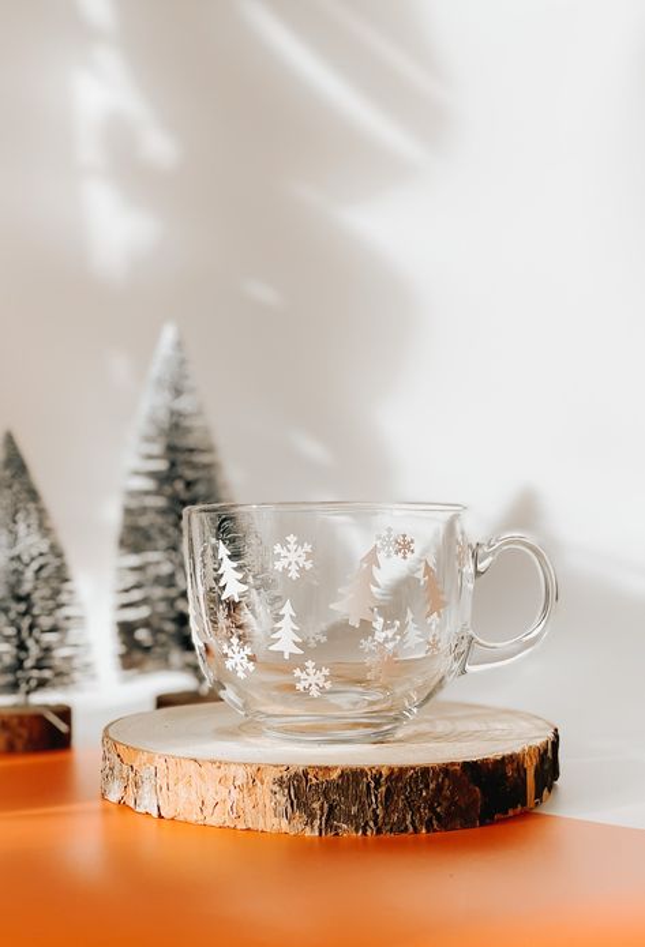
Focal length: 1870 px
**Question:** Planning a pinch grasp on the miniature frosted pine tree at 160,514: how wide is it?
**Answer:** 2.1 inches

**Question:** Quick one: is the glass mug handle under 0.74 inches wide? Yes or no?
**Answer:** No

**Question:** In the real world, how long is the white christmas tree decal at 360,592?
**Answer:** 1.2 inches

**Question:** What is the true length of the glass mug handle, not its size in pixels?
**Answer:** 2.0 inches

